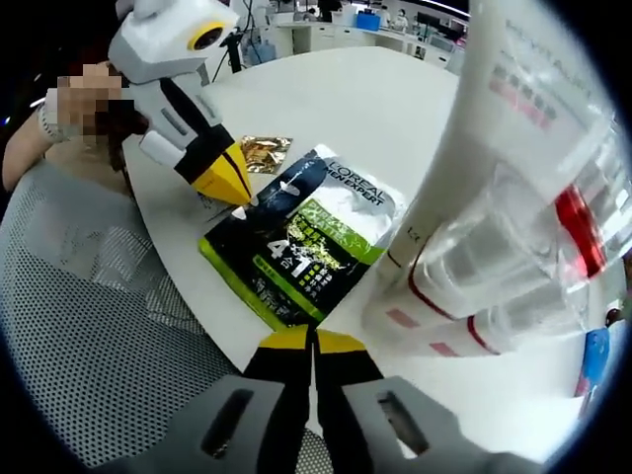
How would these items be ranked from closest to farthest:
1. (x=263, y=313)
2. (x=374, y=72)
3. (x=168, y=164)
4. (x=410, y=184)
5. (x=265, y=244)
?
(x=168, y=164)
(x=263, y=313)
(x=265, y=244)
(x=410, y=184)
(x=374, y=72)

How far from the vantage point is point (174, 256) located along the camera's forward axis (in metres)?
0.153

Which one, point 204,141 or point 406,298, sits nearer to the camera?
point 406,298

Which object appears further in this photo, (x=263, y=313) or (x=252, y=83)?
(x=252, y=83)

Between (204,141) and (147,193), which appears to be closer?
(204,141)

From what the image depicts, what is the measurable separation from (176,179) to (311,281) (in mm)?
197

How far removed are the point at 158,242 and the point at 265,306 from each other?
0.415ft

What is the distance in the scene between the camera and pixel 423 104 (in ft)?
0.976

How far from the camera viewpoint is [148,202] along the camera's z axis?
0.185 meters

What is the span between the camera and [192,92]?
113 millimetres

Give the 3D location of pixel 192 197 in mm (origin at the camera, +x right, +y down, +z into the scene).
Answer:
(-124, -40, 184)

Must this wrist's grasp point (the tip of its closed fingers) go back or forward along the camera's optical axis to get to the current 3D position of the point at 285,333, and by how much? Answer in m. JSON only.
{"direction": "back", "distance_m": 0.030}

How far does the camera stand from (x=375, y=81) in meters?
0.340

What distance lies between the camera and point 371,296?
0.453 ft

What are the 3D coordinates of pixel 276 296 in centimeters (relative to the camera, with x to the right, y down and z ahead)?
(-2.5, 4.1, 13.7)

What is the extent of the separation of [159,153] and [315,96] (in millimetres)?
282

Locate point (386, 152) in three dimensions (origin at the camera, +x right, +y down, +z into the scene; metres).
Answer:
(0.083, -0.096, 0.213)

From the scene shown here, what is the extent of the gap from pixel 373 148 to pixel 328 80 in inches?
9.64

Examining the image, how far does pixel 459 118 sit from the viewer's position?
4.4cm

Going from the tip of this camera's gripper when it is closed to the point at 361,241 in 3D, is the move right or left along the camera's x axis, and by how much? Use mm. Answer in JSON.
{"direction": "right", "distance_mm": 26}

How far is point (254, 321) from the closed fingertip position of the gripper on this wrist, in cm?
5.2

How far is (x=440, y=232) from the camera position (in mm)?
57

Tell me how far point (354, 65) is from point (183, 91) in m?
0.500

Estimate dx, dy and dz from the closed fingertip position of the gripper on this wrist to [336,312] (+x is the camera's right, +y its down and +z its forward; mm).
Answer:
(4, -4, 6)

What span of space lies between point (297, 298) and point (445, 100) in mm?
514

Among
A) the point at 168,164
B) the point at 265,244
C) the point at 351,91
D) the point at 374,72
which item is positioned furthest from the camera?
the point at 374,72

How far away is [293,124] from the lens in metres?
0.241
